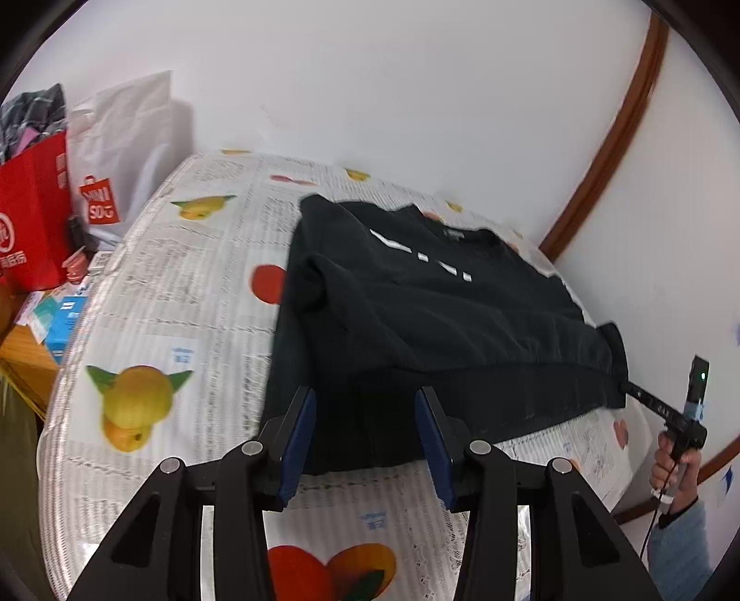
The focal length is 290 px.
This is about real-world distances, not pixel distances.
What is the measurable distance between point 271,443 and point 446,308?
0.738ft

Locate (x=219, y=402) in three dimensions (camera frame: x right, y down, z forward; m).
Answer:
(-0.094, 0.053, 0.161)

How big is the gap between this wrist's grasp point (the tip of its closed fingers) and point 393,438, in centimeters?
6.1

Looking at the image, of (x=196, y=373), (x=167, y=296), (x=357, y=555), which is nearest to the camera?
(x=357, y=555)

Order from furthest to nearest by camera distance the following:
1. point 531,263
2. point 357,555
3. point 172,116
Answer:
point 531,263 → point 172,116 → point 357,555

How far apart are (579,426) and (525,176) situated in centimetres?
59.2

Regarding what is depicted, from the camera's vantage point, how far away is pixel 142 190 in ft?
1.093

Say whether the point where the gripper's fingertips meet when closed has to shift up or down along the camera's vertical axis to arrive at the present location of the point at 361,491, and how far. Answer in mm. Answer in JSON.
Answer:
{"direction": "down", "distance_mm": 73}

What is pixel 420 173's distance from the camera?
0.543 m

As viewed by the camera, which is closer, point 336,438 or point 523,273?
point 336,438

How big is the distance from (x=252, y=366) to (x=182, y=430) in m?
0.069

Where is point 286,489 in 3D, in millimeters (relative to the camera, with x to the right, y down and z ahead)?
(-22, 46, 66)

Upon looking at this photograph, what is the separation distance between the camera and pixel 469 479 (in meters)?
0.067

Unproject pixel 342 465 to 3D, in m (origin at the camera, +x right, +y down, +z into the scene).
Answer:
(-0.014, 0.087, 0.157)

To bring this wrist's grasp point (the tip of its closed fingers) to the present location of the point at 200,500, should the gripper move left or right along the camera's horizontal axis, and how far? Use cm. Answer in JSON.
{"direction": "left", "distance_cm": 4.8}

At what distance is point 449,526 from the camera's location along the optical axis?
0.154m

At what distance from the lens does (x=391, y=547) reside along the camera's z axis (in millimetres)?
136

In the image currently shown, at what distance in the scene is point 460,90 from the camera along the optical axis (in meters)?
0.401

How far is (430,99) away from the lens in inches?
16.36

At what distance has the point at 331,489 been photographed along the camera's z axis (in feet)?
0.500

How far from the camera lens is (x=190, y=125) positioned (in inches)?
14.27

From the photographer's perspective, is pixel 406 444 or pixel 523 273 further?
pixel 523 273

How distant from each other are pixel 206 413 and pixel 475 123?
654 mm

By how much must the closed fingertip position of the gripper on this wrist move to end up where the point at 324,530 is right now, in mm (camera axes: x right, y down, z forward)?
(-24, 88, 3)

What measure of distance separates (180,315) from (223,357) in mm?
54

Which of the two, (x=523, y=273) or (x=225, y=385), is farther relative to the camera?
(x=523, y=273)

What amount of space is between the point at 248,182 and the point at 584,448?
574 mm
